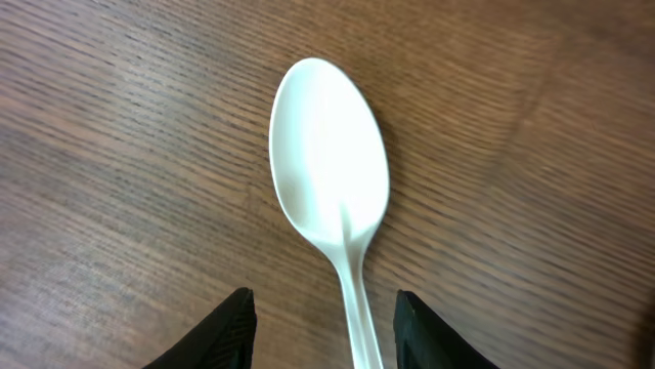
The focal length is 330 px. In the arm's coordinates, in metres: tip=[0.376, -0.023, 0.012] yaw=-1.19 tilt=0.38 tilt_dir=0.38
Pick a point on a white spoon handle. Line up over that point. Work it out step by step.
White spoon handle: at (358, 319)
Going straight down, the gripper lands at: (324, 276)
Gap right in the image ~ 0.013 m
Gap up in the image ~ -0.014 m
Image right, in the arm's axes = (cos(yaw), sin(yaw)) = (cos(-1.19), sin(-1.19)) = (0.372, -0.928)
Image up, in the arm's axes = (-sin(yaw), cos(yaw)) = (0.928, 0.372)
Move = gap right * image right + gap up * image up = 0.013 * (0.372, -0.928) + (-0.014) * (0.928, 0.372) = (-0.008, -0.017) m
New position = tip + move = (0.376, -0.023) + (-0.008, -0.017) = (0.368, -0.040) m
Distance to move = sqrt((-0.008)**2 + (-0.017)**2) = 0.019 m
Lined up to begin with (within 0.02 m)? 0.019 < 0.02, so yes
